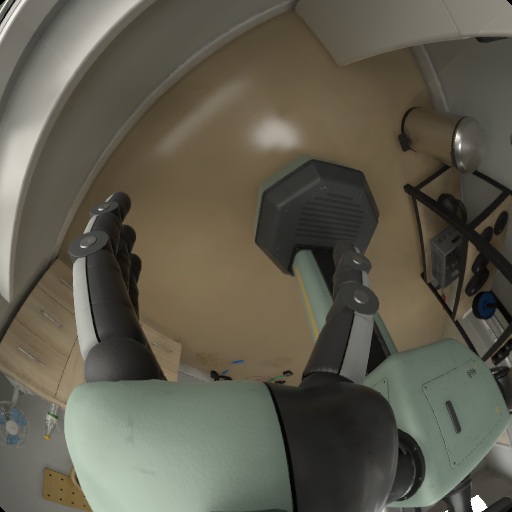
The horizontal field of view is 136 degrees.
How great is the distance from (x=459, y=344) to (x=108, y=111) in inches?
42.82

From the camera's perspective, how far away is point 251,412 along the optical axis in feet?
0.093

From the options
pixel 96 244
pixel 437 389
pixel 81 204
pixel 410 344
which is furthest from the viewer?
pixel 410 344

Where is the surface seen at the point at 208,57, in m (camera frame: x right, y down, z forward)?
(-0.185, -0.774, 0.576)

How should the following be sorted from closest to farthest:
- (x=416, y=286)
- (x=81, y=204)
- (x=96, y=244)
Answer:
(x=96, y=244)
(x=81, y=204)
(x=416, y=286)

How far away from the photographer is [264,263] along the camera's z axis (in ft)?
3.953

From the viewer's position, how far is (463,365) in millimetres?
230

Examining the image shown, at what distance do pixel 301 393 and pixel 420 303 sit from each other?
7.624ft

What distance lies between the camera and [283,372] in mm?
2143

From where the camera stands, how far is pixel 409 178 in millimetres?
926

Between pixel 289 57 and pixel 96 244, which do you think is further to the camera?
pixel 289 57

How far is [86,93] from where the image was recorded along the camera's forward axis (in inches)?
10.94

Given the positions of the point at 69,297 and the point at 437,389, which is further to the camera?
the point at 69,297

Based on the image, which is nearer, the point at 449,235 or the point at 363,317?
the point at 363,317

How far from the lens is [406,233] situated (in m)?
1.147

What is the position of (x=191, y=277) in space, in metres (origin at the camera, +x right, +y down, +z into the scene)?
(-0.380, 0.127, 1.231)

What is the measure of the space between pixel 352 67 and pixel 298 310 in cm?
148.5

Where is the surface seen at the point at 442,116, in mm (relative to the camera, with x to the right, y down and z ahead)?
(760, -568, 510)

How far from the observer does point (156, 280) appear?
48.36 inches

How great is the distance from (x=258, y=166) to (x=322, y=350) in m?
0.914

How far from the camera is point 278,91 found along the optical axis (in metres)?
0.687

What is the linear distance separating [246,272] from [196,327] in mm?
667

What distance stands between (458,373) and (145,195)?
1224mm
